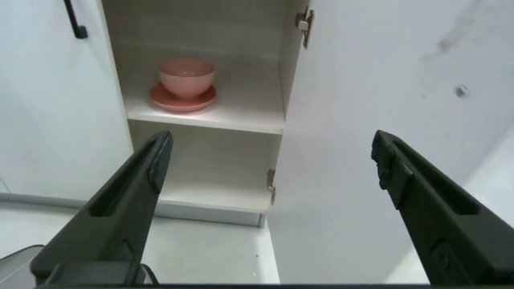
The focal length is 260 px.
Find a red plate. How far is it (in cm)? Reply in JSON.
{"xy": [166, 100], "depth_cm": 63.9}
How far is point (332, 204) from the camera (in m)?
0.387
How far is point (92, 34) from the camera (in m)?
0.467
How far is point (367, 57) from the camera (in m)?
0.299
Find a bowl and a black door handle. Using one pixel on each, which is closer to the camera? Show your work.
Bowl: at (189, 85), depth ≈ 62.8 cm
Black door handle: at (79, 29), depth ≈ 45.4 cm
Compare the depths: 45.4 < 62.8
Closer to the camera: black door handle
